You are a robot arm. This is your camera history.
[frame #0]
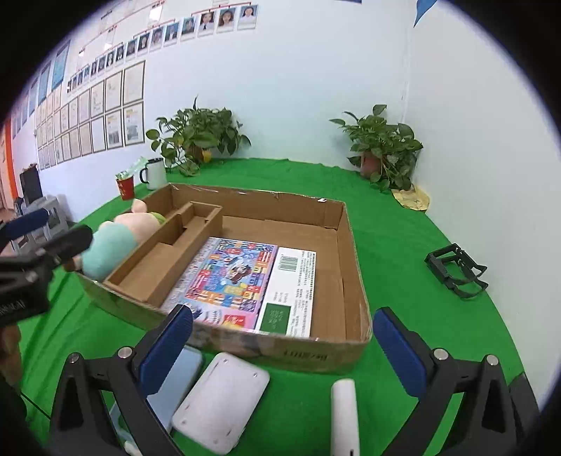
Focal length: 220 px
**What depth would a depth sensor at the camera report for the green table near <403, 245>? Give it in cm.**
Around 46.7 centimeters.

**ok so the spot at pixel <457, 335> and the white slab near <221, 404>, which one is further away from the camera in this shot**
The spot at pixel <457, 335>.

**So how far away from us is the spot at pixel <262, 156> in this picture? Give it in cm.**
Around 113.1 centimeters.

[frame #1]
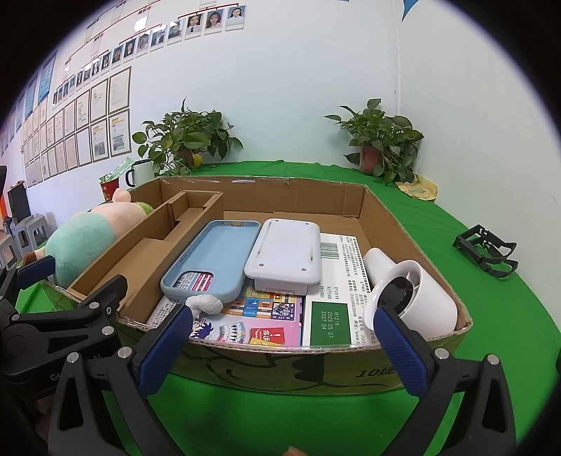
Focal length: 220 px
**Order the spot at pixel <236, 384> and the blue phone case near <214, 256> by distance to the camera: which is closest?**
The spot at pixel <236, 384>.

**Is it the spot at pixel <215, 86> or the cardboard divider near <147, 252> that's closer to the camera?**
The cardboard divider near <147, 252>.

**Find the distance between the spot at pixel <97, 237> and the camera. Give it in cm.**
Around 16.6 centimeters.

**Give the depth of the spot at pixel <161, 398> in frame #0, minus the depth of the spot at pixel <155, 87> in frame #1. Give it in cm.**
-69.0 centimeters.

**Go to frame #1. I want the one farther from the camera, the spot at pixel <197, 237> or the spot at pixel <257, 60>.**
The spot at pixel <257, 60>.

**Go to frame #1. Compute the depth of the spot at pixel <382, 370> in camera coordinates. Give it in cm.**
Around 10.7 centimeters.

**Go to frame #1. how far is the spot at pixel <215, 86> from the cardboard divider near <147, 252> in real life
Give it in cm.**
Around 107.8 centimeters.

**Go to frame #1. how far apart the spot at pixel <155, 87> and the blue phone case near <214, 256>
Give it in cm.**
Around 129.5 centimeters.

